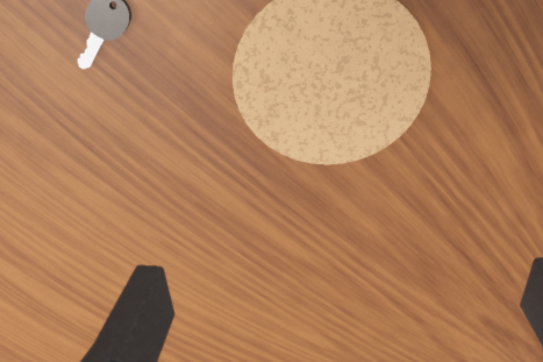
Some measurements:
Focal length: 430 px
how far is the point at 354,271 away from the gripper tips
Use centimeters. Approx. 18.2 cm
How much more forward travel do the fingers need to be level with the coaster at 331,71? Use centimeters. Approx. 11.4 cm
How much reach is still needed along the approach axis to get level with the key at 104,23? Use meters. Approx. 0.100 m
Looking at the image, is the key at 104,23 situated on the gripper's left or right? Left
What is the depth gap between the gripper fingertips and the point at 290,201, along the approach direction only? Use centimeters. Approx. 13.2 cm
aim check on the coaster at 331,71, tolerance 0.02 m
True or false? False
